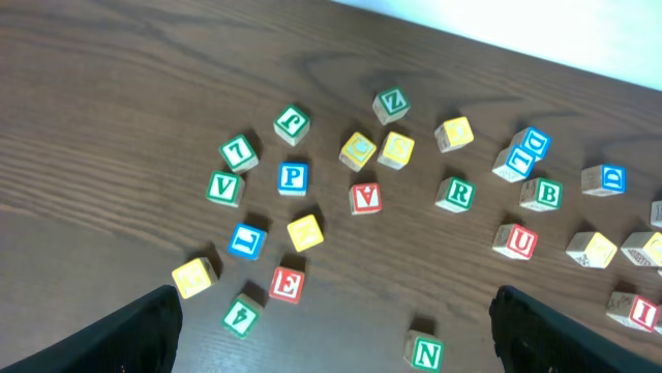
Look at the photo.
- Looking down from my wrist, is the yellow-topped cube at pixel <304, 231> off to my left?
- Yes
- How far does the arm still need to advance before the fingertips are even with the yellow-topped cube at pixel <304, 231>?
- Approx. 8.8 inches
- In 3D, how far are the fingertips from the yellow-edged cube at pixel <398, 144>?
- Approx. 11.9 inches
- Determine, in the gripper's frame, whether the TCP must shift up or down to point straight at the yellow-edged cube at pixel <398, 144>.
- Down
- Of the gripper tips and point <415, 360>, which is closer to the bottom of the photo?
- Point <415, 360>
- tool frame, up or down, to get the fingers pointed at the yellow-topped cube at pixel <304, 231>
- Down
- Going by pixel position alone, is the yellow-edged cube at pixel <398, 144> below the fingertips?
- No
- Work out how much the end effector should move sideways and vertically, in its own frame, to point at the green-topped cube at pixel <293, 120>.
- 1.8 inches left, 1.0 inches down
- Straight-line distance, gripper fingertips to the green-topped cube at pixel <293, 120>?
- Approx. 11.8 inches
